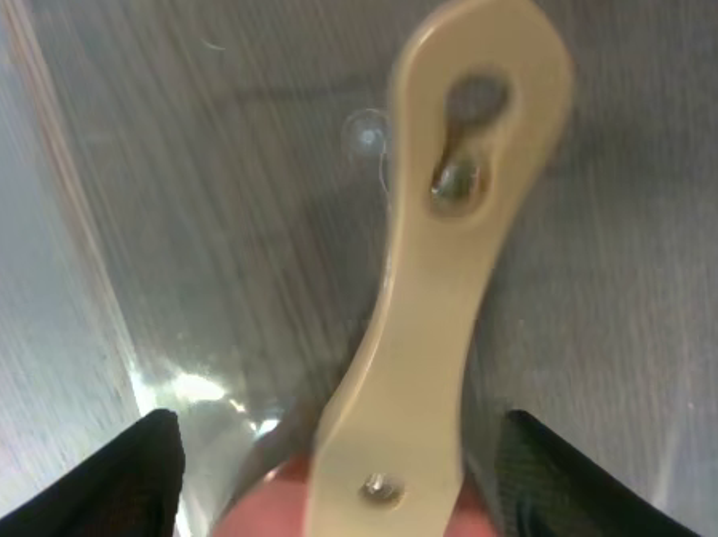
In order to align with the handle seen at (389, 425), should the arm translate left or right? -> Right, that's it.
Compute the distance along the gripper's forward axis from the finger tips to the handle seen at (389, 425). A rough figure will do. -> 2 cm.
